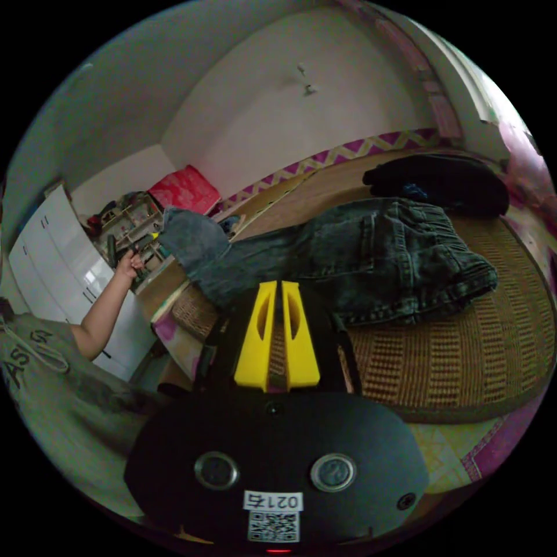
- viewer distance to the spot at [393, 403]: 12.4 centimeters
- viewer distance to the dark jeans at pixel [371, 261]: 24.0 centimeters
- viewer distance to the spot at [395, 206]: 28.3 centimeters
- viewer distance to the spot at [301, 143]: 154.1 centimeters
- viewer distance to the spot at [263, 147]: 174.4 centimeters
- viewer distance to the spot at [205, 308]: 44.7 centimeters
